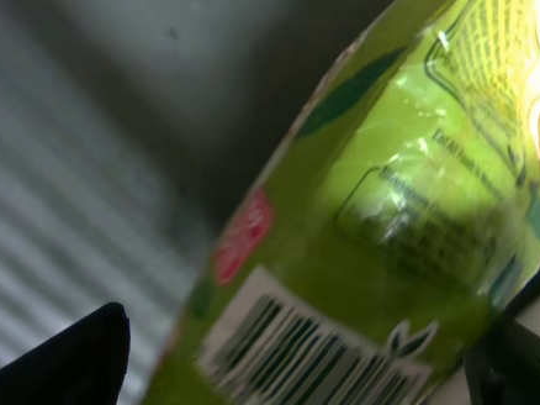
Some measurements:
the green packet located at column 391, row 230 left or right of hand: Right
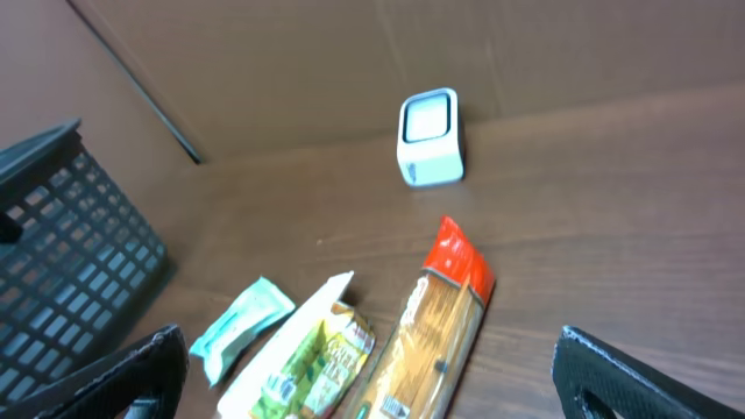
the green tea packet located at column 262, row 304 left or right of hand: Left
